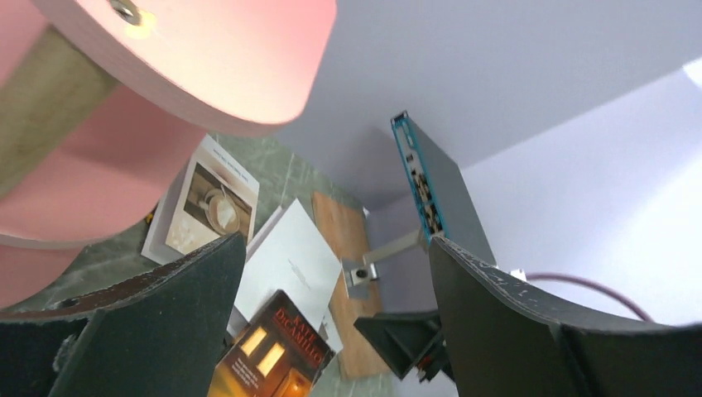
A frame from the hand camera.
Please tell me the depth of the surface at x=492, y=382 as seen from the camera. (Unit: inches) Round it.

3 inches, roughly.

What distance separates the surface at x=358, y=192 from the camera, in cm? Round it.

It's about 110 centimeters away.

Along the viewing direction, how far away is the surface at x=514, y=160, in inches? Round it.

The depth is 38 inches.

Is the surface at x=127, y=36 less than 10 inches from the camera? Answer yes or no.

Yes.

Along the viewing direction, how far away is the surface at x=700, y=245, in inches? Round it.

27 inches or so.

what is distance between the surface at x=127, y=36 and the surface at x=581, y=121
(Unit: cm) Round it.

Estimated: 105 centimeters.

